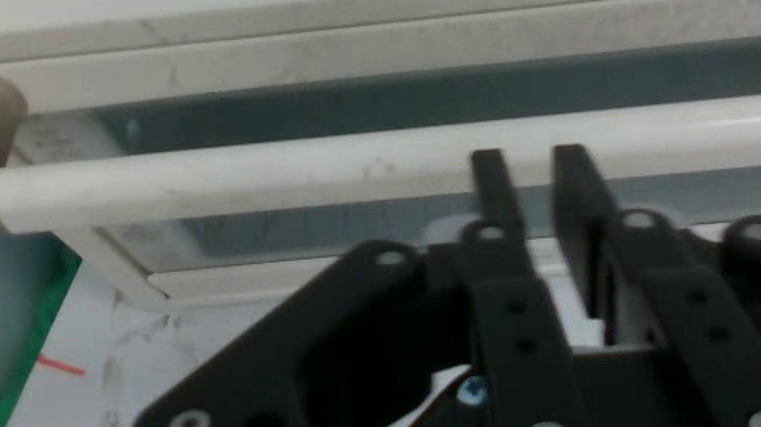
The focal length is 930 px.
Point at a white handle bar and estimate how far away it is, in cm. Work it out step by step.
Position in the image: (240, 183)
Edges: (426, 128), (432, 195)
Apparent size = √((432 - 426)² + (195 - 128)²) = 67 px
True size ≈ 2.1 cm
Depth = focal length · true size / apparent size = 930 · 2.1 / 67 = 29.1 cm
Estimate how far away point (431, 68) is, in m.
0.310
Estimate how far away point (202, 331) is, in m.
0.584
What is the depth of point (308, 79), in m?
0.314
